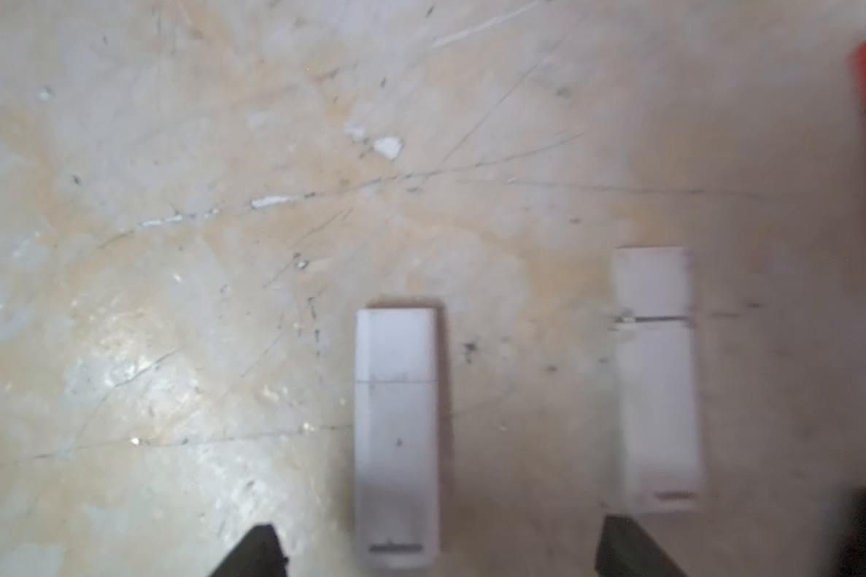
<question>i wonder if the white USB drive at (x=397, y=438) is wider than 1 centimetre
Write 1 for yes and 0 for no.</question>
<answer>1</answer>
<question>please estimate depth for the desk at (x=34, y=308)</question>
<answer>Depth: 12.3 centimetres.</answer>
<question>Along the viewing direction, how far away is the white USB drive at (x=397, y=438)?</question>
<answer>12.1 centimetres.</answer>
